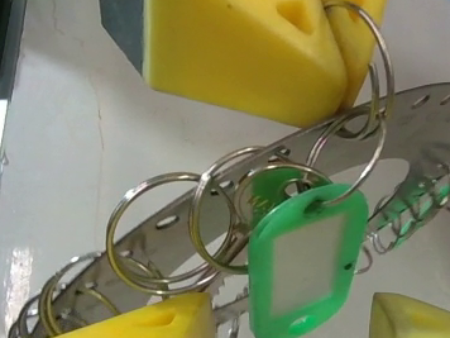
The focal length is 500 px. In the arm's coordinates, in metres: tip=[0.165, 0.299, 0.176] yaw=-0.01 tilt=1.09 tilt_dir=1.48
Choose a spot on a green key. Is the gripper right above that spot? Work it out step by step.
Green key: pixel (307, 269)
Spot straight below the gripper: (281, 337)
Gap right in the image: about 0.004 m
Gap up in the image: about 0.011 m
Image right, in the arm's axes = (cos(yaw), sin(yaw)) = (cos(-0.01), sin(-0.01)) = (1.000, -0.010)
Image up, in the arm's axes = (-sin(yaw), cos(yaw)) = (0.010, 1.000)
Move = gap right * image right + gap up * image up = 0.004 * (1.000, -0.010) + 0.011 * (0.010, 1.000) = (0.004, 0.011) m
Goal = tip + move = (0.165, 0.299) + (0.004, 0.011) = (0.169, 0.310) m
Length of the move = sqrt(0.004^2 + 0.011^2) = 0.012 m
Lined up (within 0.02 m)? 0.012 < 0.02, so yes
